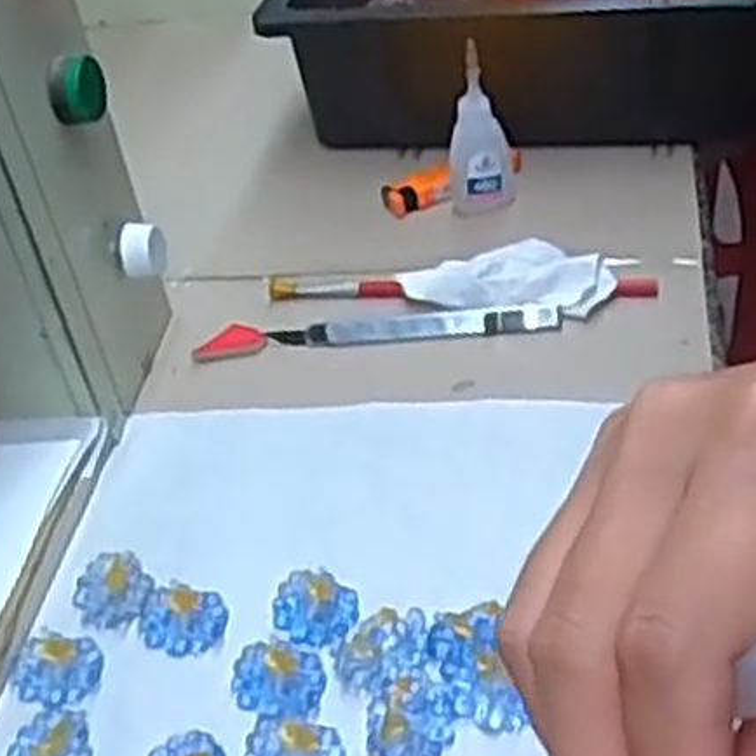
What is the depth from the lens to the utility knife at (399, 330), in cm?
61.6
